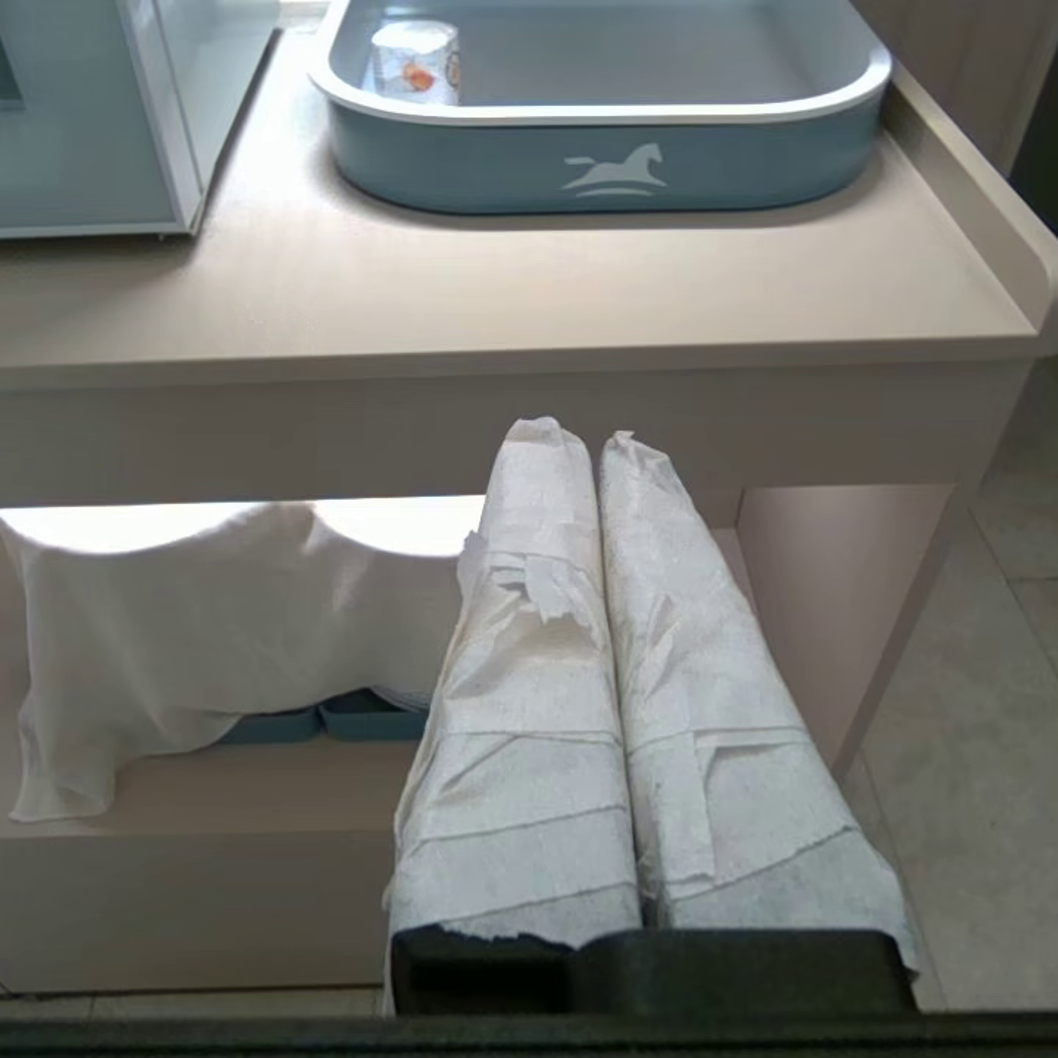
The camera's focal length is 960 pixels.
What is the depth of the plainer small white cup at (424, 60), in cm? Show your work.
True span ≈ 5.2 cm
Endpoints: (370, 56), (458, 64)
Span in the image = √((458 − 370)² + (64 − 56)²) = 88 px
Depth = focal length × true span / span in the image = 960 × 5.2 / 88 = 56.7 cm
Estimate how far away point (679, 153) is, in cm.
51.1
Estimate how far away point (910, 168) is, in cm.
56.5
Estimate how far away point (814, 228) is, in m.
0.522
